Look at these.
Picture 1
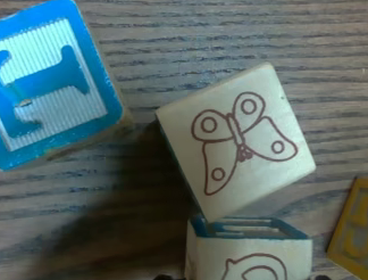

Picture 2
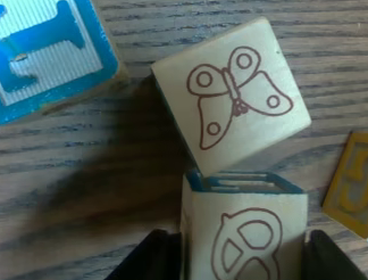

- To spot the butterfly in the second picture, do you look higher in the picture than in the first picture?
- Yes
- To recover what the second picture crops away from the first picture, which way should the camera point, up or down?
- Up
